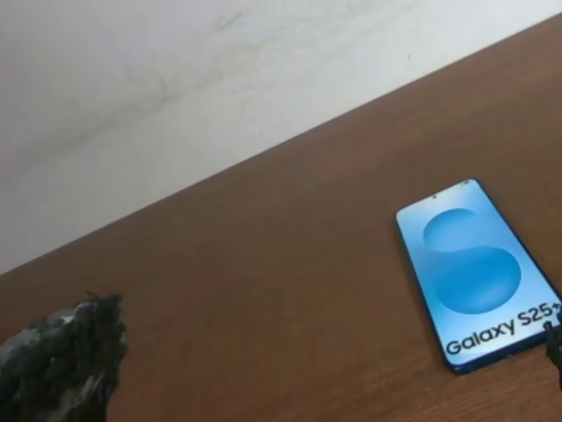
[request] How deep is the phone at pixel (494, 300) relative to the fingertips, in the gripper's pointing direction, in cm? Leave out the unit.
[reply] 15.4
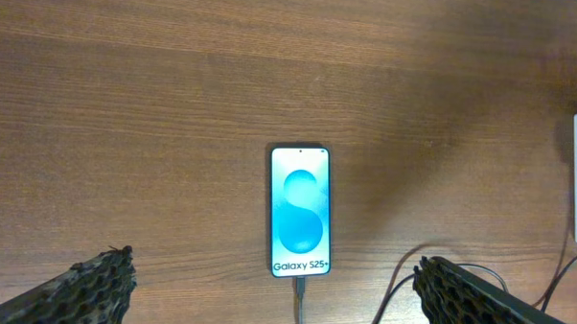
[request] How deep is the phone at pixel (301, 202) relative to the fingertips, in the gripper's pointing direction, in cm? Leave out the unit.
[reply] 25.3
